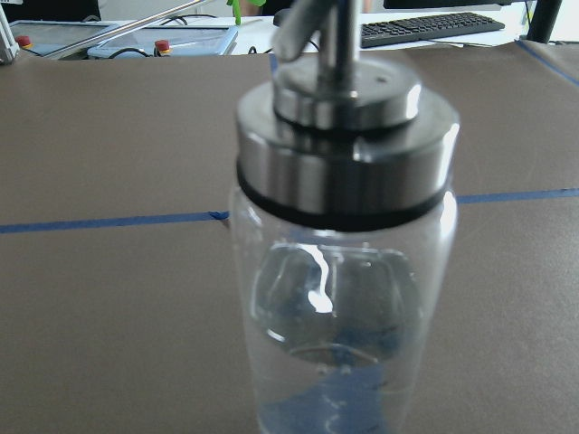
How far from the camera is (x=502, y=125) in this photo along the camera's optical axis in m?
0.459

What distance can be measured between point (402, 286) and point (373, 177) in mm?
75

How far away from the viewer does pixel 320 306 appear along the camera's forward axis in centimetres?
12.2

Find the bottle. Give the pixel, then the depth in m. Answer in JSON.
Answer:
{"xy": [344, 298], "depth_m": 0.122}

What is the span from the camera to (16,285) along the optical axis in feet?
0.899

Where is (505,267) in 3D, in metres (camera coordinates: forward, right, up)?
(0.288, 0.148, -0.036)

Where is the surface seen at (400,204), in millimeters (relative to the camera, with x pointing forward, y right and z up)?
(90, 24, 2)

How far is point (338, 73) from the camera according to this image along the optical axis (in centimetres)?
9.0

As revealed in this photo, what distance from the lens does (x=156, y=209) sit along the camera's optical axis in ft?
1.114

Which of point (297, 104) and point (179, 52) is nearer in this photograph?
point (297, 104)

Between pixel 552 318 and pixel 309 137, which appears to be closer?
pixel 309 137

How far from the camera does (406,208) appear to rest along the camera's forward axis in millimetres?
92

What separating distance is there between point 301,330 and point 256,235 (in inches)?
1.26

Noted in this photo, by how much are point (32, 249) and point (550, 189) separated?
0.418 meters

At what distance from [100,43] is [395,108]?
100.0 centimetres

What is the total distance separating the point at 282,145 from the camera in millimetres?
84

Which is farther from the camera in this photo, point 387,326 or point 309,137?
point 387,326

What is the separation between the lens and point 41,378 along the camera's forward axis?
222 millimetres
